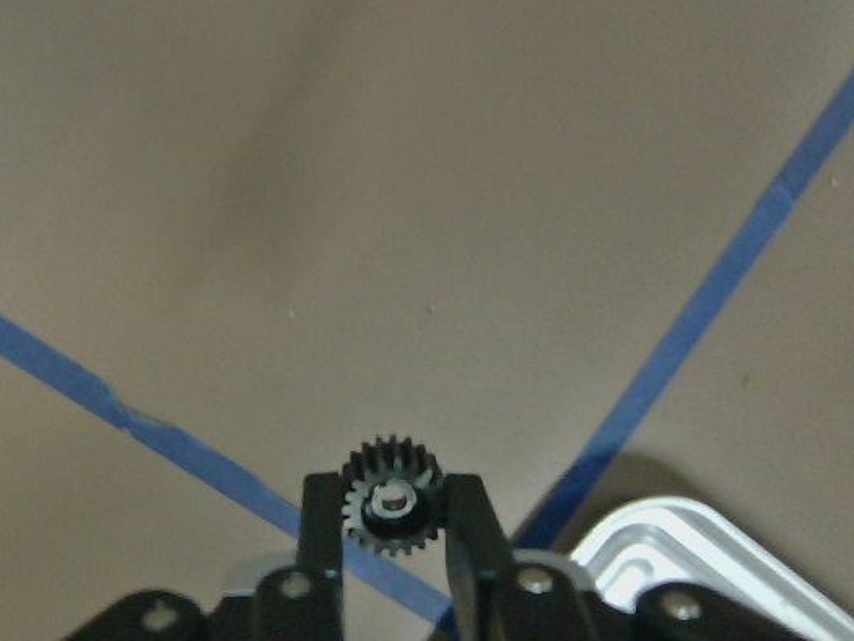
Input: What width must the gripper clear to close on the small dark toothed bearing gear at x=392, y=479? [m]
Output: 0.018
